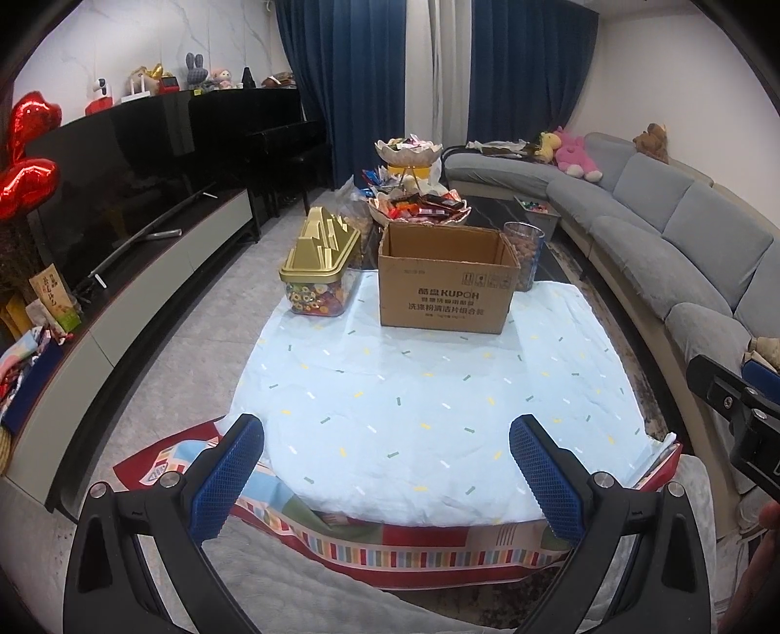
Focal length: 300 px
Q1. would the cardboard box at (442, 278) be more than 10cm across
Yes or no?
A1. Yes.

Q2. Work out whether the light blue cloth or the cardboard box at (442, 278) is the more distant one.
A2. The cardboard box.

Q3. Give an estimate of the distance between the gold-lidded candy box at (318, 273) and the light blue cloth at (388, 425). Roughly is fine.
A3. 29cm.

